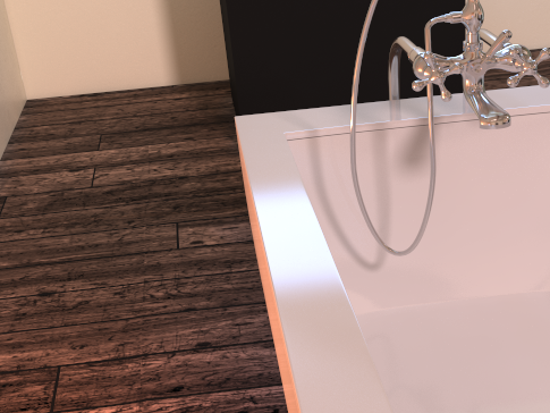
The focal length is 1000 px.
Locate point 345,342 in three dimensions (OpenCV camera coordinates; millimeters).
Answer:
(84, 161, 1189)

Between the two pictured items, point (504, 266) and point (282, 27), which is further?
point (282, 27)

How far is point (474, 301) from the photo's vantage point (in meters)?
2.02

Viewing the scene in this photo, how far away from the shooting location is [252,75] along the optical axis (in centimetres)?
374

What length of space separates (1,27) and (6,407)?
8.34 feet

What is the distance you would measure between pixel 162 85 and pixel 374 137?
9.96 ft

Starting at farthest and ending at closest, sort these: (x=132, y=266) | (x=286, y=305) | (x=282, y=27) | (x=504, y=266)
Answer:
(x=282, y=27)
(x=132, y=266)
(x=504, y=266)
(x=286, y=305)

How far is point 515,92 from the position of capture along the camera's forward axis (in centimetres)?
207

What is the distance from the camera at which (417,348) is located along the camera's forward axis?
1.87 metres

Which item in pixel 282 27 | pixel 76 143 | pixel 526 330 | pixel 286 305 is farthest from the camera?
pixel 76 143

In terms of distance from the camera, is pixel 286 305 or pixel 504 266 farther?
pixel 504 266

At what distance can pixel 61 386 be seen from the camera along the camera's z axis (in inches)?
95.0

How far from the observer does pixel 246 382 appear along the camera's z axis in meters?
2.36

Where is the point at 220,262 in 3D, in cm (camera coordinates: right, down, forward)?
(-16, 17, 298)

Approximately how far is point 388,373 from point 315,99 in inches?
83.9

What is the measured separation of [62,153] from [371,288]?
7.57 feet

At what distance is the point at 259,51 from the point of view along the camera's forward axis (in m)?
3.71

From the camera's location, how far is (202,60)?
191 inches

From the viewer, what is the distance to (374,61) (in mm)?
3768

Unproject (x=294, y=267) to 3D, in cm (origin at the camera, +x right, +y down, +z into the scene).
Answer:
(3, 8, 139)

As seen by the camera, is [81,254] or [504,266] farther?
[81,254]

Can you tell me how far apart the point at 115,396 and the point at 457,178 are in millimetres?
961

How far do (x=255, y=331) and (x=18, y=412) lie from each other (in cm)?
62
